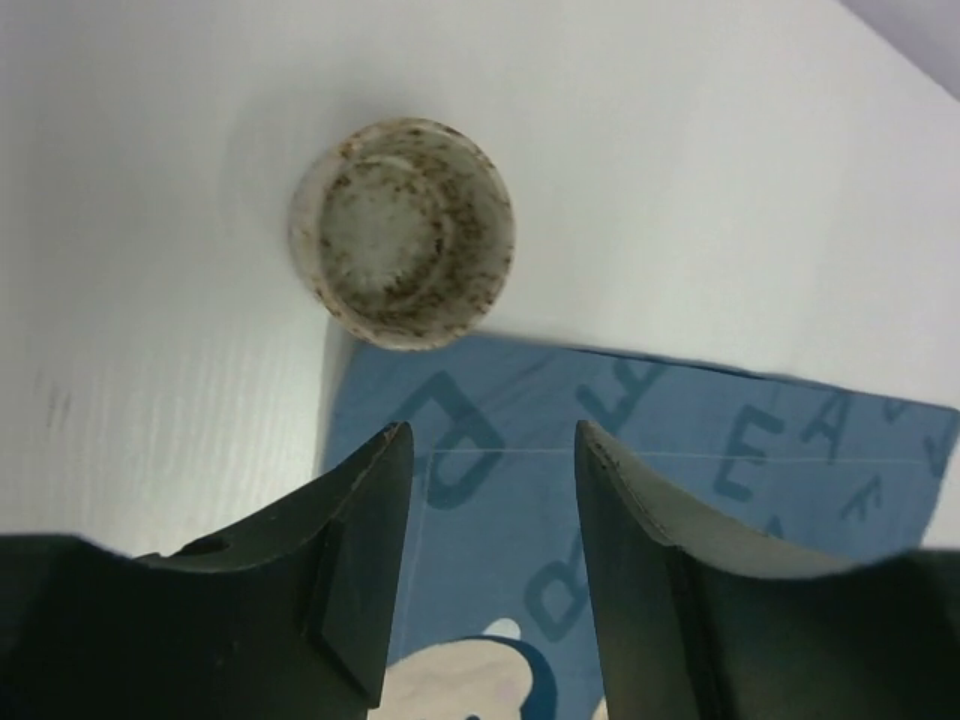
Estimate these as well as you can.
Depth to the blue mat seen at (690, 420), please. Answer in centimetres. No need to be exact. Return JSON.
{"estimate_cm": 33}

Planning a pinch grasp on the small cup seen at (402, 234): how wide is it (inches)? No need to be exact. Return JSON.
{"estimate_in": 3}

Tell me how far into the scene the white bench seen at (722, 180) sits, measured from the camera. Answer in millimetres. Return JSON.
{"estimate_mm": 304}

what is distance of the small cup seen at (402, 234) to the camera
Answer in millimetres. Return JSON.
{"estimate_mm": 218}

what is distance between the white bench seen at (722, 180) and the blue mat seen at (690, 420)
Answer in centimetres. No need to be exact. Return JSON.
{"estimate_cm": 13}

